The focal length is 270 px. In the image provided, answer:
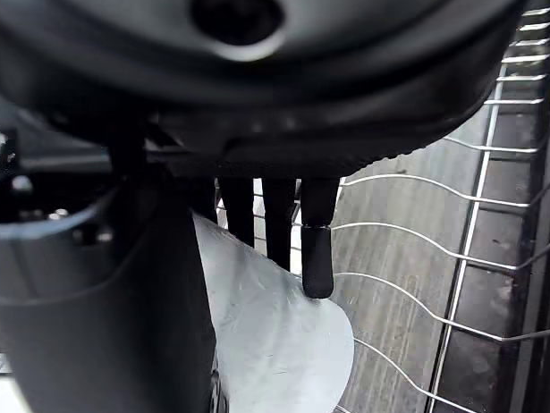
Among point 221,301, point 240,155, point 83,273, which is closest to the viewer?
point 83,273

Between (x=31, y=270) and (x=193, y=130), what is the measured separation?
34 millimetres

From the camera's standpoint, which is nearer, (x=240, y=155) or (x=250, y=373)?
(x=240, y=155)

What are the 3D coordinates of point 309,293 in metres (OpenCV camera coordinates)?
(0.016, 0.042, 0.127)

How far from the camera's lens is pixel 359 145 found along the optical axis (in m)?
0.061

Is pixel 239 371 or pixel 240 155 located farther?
pixel 239 371

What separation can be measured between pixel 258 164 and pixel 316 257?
6.8cm

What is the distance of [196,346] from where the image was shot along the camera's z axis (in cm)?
7.2

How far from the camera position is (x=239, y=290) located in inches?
4.39

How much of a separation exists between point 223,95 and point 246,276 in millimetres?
83

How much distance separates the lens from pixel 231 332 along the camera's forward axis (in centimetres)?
11.0

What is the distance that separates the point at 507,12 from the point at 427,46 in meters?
0.013

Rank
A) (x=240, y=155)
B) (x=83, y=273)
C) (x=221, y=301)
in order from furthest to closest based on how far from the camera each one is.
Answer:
(x=221, y=301) > (x=240, y=155) > (x=83, y=273)

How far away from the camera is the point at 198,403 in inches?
2.76

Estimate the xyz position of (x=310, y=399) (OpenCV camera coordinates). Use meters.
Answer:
(0.015, 0.084, 0.116)

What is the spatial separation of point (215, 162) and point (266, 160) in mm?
13

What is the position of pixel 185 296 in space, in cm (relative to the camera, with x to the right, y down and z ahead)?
(-2.2, 2.2, 6.5)

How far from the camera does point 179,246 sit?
0.062 m

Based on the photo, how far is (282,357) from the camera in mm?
119

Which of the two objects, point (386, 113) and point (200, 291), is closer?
point (386, 113)

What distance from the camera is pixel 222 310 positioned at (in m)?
0.107

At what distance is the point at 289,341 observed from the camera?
0.121 meters
